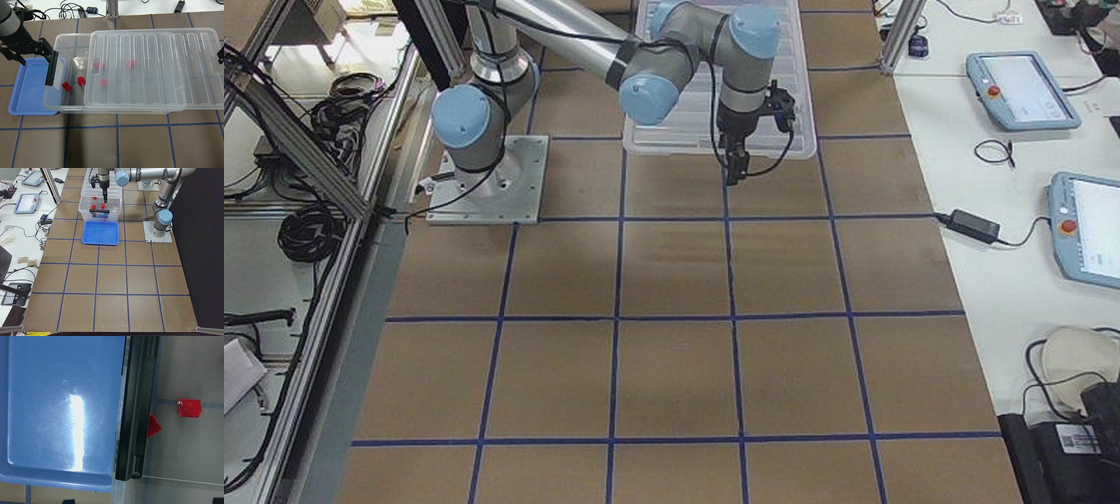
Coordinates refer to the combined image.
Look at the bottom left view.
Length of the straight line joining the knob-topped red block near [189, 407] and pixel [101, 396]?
It's about 16.3 cm.
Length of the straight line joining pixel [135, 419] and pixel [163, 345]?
It's about 21.6 cm.
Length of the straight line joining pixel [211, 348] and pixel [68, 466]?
It's about 35.7 cm.
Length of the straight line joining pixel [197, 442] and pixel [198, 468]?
It's about 5.4 cm.
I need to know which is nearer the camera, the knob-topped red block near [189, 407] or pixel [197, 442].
The knob-topped red block near [189, 407] is nearer the lens.
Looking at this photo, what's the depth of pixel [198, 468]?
Roughly 43.6 cm.
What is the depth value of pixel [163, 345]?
About 40.7 cm.
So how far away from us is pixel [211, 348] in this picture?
I'd say 40.3 cm.
